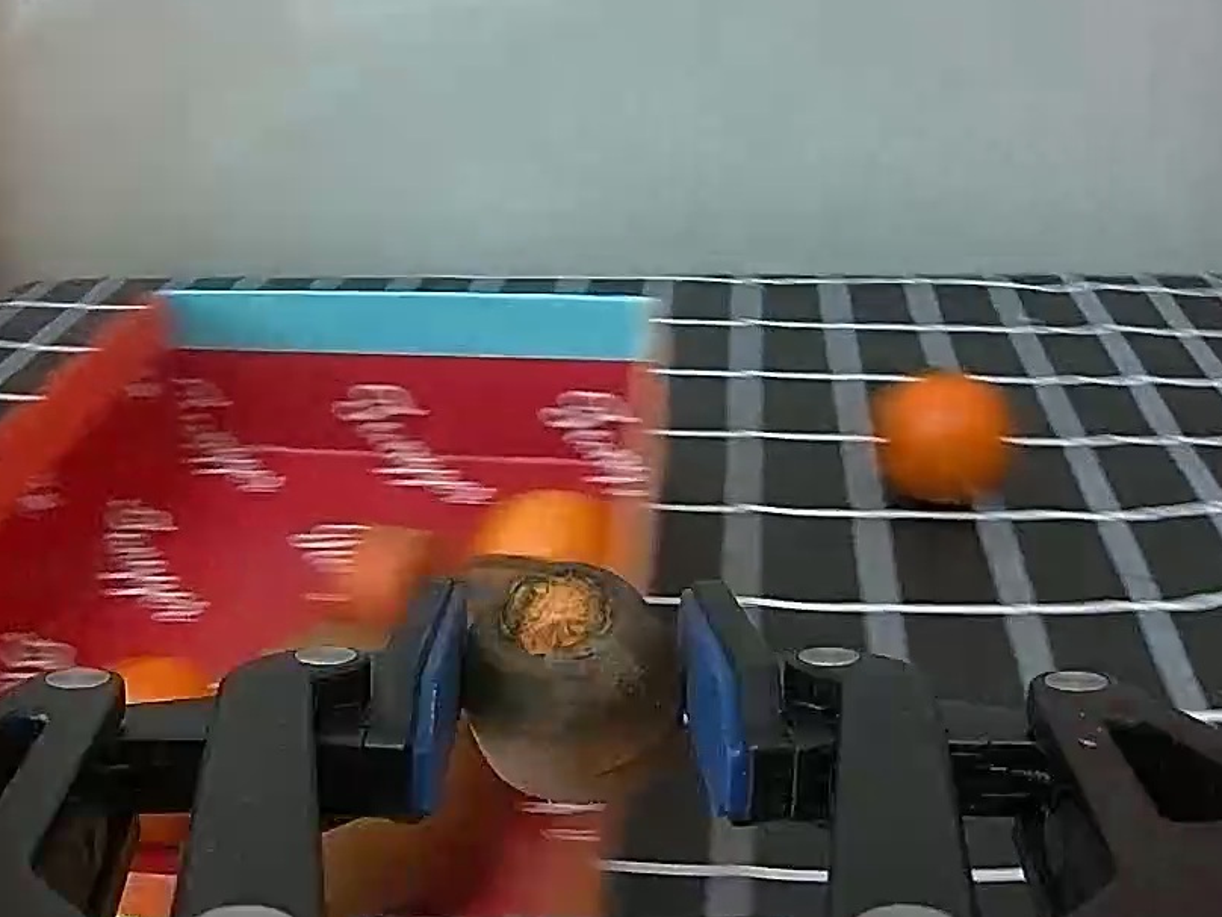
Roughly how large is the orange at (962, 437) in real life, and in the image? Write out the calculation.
Physical span ≈ 4.2 cm
Edges: (877, 437), (1011, 437)
Span in the image = 1011 - 877 = 134 px
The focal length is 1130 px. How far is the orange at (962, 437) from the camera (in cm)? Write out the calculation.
Depth = focal length · physical span / span in the image = 1130 · 4.2 / 134 = 35.4 cm
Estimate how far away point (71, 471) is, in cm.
30.8
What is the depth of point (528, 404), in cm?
36.4
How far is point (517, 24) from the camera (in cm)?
52.6
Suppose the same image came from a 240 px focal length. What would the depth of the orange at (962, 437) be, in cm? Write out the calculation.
Depth = focal length · physical span / span in the image = 240 · 4.2 / 134 = 7.5 cm
